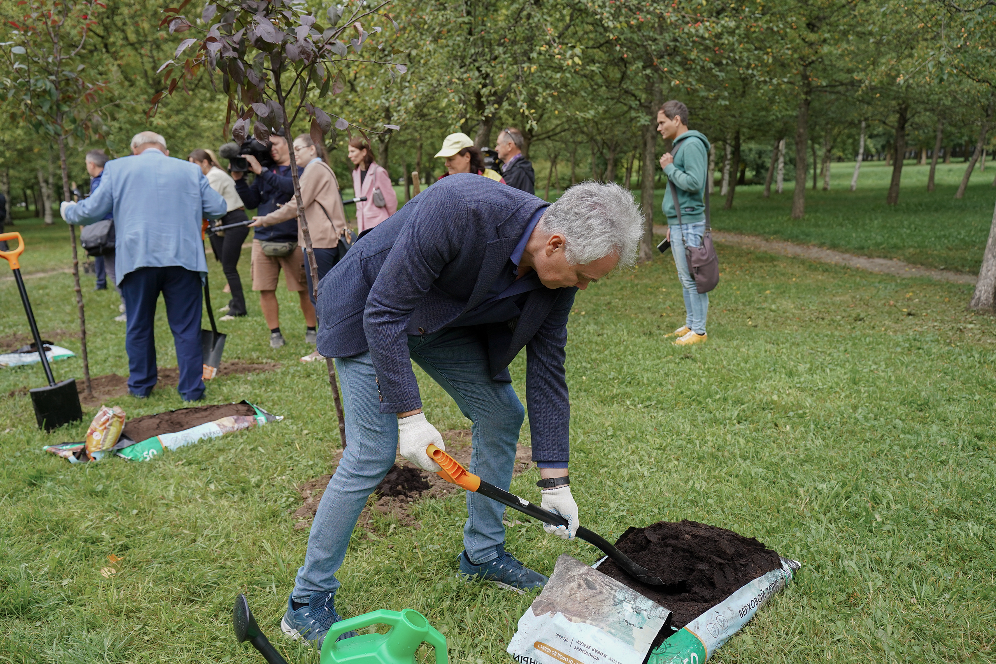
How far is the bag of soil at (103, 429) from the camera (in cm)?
395.3
